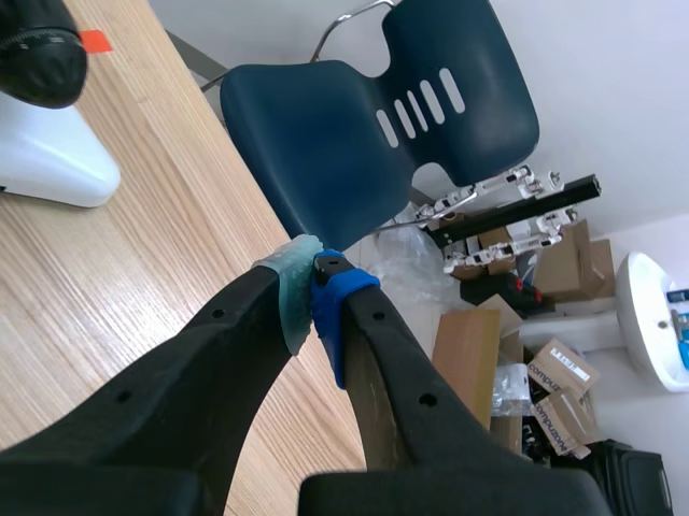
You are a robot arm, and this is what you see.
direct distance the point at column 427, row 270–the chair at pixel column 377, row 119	0.78 m
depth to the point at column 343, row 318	0.10 m
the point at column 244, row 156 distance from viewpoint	0.85 m
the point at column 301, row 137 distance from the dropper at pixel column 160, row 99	No dropper in view
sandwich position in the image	Not found
